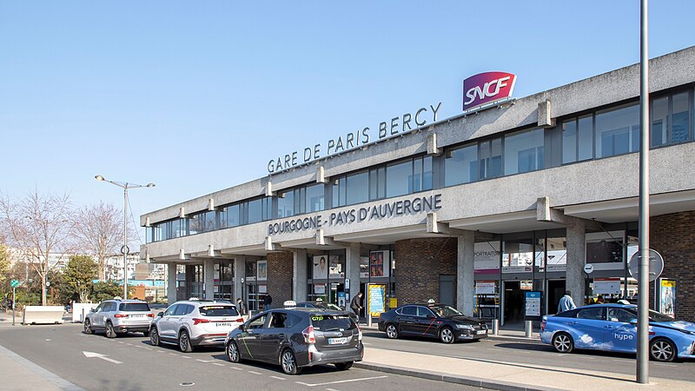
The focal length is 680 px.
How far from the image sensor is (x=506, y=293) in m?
31.2

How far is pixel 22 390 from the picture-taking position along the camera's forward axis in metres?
12.2

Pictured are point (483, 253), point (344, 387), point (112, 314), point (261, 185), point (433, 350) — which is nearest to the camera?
point (344, 387)

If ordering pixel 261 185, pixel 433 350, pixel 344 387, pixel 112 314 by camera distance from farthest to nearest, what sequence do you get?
pixel 261 185
pixel 112 314
pixel 433 350
pixel 344 387

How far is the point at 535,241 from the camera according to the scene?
29.8 meters

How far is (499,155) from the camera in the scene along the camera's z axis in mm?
27984

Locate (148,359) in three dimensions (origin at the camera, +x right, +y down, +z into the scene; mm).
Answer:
(-5431, 4480, 18469)

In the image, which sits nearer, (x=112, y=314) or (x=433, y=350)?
(x=433, y=350)

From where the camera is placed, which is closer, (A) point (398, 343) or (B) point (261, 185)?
(A) point (398, 343)

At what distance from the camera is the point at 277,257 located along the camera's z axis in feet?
155

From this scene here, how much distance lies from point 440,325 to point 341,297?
58.9ft

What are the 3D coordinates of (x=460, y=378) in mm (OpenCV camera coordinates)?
(2224, 3587, 13242)

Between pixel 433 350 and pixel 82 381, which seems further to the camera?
pixel 433 350

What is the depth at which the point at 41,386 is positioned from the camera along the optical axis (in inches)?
500

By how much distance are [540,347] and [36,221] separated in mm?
53393

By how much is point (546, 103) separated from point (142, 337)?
18.3 m

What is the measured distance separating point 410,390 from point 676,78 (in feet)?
48.7

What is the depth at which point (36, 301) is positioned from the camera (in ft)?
205

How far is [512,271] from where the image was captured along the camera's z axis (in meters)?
30.7

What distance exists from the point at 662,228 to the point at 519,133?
642cm

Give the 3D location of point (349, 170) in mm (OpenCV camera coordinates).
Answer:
(116, -1327, 36188)

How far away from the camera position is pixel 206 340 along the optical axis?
19703 mm

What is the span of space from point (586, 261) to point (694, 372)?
12.9 m
